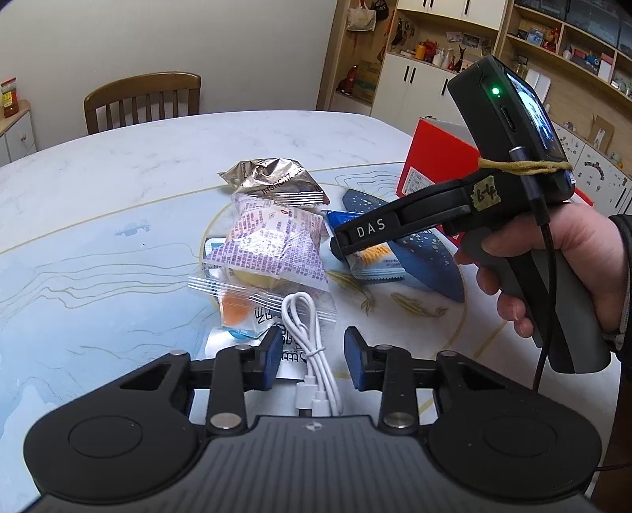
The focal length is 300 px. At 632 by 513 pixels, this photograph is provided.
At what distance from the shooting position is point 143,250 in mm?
223

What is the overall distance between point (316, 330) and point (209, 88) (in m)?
1.190

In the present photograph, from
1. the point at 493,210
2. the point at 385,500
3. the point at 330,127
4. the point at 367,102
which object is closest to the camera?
the point at 385,500

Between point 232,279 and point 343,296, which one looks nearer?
point 232,279

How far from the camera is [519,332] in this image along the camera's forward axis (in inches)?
5.69

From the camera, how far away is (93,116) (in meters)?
0.682

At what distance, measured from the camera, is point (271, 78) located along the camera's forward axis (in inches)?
43.31

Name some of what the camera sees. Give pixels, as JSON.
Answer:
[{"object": "white cable", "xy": [306, 326]}]

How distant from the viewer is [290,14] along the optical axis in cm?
91.3

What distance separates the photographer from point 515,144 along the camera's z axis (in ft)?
0.338

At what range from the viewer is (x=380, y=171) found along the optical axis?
1.390 ft

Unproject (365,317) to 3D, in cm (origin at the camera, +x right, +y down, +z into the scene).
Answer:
(3.9, 4.0, 21.4)

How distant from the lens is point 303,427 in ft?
0.184

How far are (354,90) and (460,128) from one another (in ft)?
8.948

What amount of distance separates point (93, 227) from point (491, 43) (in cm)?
273.4

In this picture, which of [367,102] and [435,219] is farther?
[367,102]

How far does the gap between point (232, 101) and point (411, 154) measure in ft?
3.418

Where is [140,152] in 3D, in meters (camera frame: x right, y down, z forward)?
(-0.252, -0.160, 0.356)
